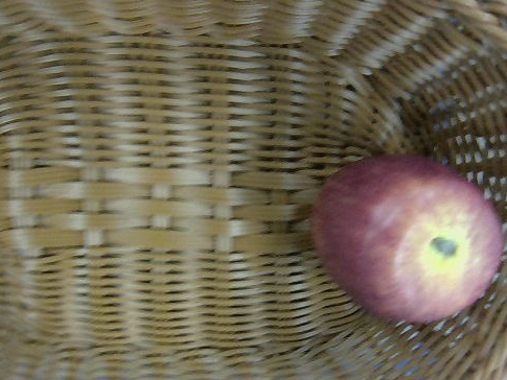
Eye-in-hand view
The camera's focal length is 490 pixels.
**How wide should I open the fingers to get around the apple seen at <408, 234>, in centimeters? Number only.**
8.5

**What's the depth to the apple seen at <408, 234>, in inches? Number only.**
7.9

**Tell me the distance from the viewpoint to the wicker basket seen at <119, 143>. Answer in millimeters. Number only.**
244

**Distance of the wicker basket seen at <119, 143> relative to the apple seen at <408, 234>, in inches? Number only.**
5.6

